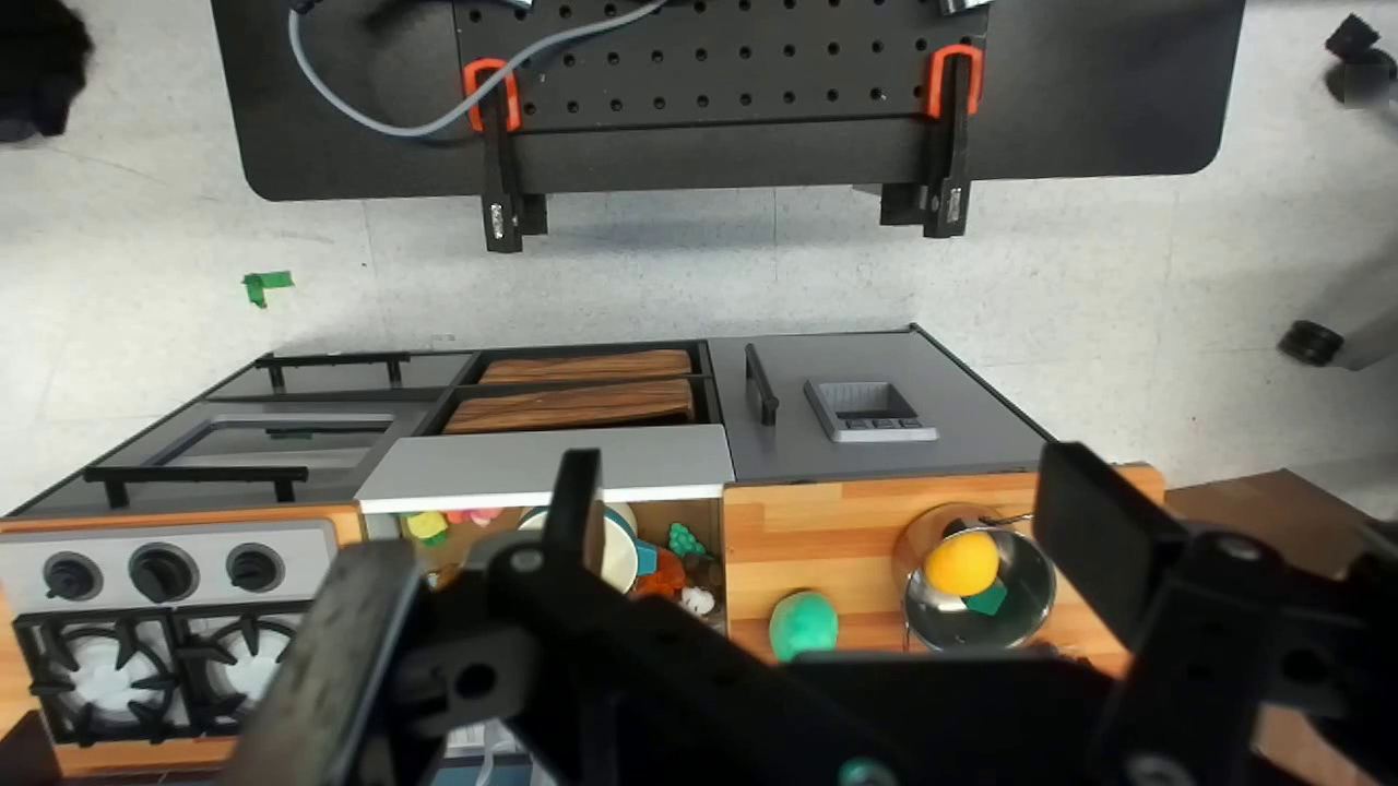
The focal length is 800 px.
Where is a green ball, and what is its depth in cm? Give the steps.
Position in the image: (803, 629)
Opposite edges: (769, 632), (836, 615)
Size in pixels = √((836 − 769)² + (632 − 615)²) = 69 px
True size ≈ 6.4 cm
Distance = focal length × true size ÷ size in pixels = 800 × 6.4 ÷ 69 = 74.2 cm
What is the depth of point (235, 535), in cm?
71.6
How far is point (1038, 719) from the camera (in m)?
0.090
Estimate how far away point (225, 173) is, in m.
1.183
